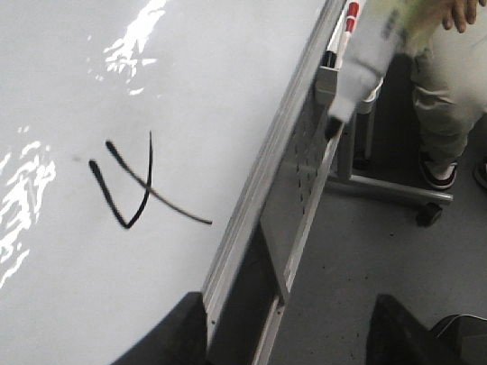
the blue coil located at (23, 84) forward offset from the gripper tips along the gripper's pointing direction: Not in frame.
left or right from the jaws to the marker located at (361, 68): Right.
